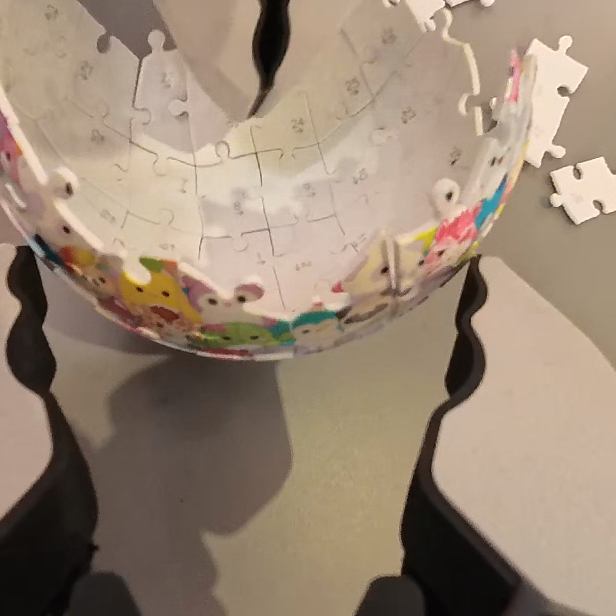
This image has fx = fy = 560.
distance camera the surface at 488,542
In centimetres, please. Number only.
6.8
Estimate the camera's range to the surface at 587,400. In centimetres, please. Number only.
8.9
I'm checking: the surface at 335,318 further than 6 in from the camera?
no
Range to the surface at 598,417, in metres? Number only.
0.086
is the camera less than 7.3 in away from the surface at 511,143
yes
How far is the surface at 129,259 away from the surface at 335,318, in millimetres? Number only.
42
